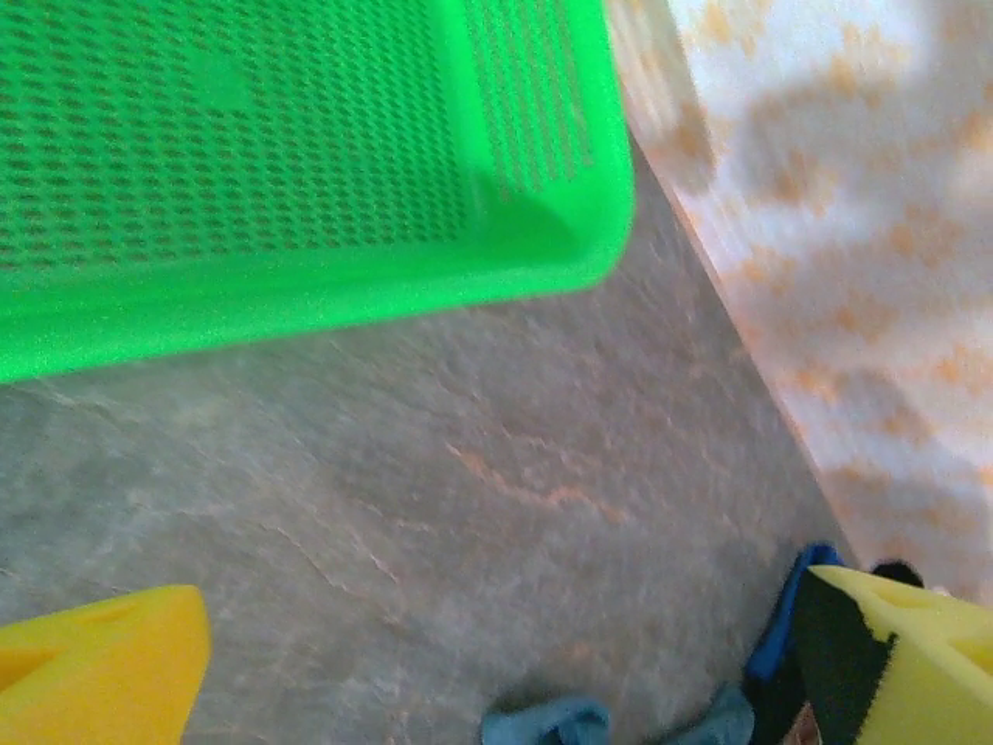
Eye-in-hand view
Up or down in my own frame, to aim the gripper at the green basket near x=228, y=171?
Shift up.
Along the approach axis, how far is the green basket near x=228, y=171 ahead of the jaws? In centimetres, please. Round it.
The green basket near x=228, y=171: 24 cm.
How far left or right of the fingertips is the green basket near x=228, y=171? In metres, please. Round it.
Probably 0.13 m to the left.
